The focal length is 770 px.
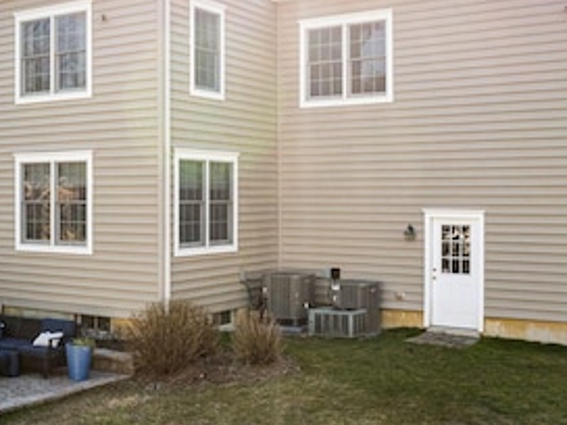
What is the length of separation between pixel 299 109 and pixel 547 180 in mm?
4666

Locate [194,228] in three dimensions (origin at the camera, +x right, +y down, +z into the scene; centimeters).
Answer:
(-156, 26, 1340)

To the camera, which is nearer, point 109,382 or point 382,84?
point 109,382

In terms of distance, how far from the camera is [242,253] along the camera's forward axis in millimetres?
14534

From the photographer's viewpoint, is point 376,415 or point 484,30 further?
point 484,30

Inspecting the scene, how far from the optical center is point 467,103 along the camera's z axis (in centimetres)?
1356

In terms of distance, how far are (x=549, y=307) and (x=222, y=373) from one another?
218 inches

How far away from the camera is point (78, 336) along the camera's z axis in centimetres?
1255

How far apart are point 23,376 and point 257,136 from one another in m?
6.25

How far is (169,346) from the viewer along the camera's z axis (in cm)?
1107

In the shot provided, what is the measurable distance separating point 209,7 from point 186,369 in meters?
6.36

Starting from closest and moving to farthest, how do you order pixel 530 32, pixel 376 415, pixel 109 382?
pixel 376 415, pixel 109 382, pixel 530 32

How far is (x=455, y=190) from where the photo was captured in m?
13.7

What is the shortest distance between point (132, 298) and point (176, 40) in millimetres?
4372

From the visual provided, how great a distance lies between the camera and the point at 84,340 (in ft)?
37.9

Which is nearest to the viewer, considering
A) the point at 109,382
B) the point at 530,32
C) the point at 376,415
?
the point at 376,415

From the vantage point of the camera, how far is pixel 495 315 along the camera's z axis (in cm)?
1355

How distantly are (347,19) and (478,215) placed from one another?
432 centimetres

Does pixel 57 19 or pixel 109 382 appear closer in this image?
pixel 109 382

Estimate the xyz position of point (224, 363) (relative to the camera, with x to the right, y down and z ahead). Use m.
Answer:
(-0.90, 2.21, 11.51)

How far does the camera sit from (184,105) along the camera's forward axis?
12914 millimetres

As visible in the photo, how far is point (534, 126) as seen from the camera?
1310 cm

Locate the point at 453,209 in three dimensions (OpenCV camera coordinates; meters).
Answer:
(2.86, -0.08, 13.74)
